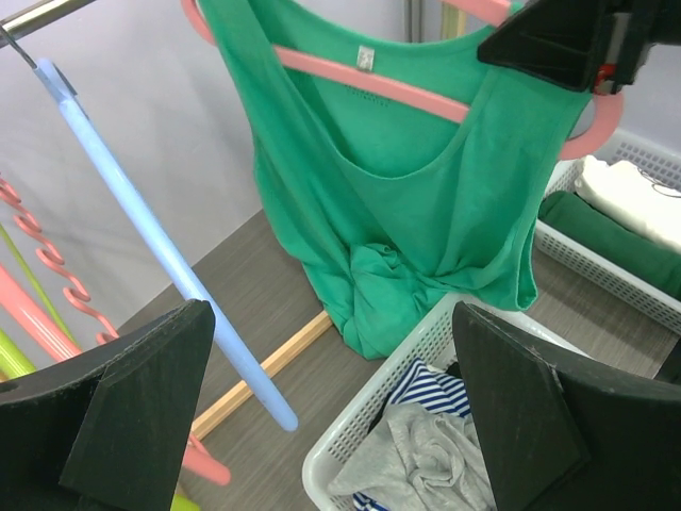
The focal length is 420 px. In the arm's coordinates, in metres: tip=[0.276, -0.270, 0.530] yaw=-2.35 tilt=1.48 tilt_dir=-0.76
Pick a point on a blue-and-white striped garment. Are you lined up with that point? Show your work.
Blue-and-white striped garment: pixel (438, 393)
Where the gripper would land if lowered straight down: (387, 466)
Offset right in the picture ≈ 0.069 m
Offset up in the picture ≈ 0.084 m
Picture right, in the arm's axes = (cos(yaw), sin(yaw)) = (cos(-2.35), sin(-2.35)) = (-0.703, -0.711)
Picture up, in the arm's axes = (-sin(yaw), cos(yaw)) = (0.711, -0.703)
Move = offset right · picture right + offset up · picture up = 0.069 · (-0.703, -0.711) + 0.084 · (0.711, -0.703) = (0.011, -0.108) m
Target = tip + move = (0.276, -0.270) + (0.011, -0.108) = (0.287, -0.378) m
Distance to move = √(0.011² + (-0.108)²) = 0.109 m
Lined up (within 0.02 m)? 0.109 ≥ 0.02, so no
